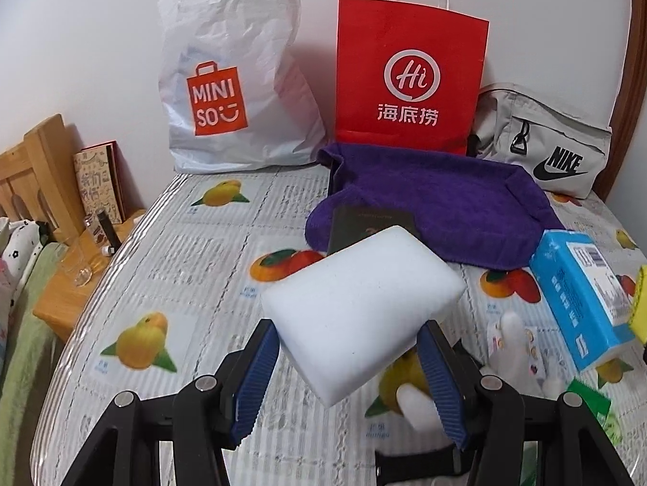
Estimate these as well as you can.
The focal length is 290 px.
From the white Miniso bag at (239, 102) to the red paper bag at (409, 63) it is 9.8 inches.
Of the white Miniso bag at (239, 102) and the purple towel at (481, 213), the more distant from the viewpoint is the purple towel.
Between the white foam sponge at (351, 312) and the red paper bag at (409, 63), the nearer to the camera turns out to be the white foam sponge.
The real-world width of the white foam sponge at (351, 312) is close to 2.0 inches.
